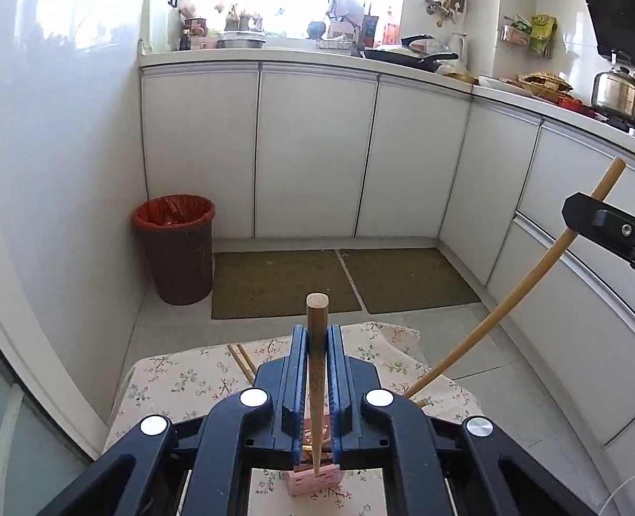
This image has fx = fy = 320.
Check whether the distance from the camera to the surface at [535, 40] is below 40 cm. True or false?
false

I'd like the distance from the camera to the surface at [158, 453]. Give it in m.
The depth is 0.05 m.

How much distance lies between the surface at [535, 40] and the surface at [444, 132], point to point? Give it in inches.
roughly 32 in

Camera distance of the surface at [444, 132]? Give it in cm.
About 111 cm.

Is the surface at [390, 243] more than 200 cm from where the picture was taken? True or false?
false

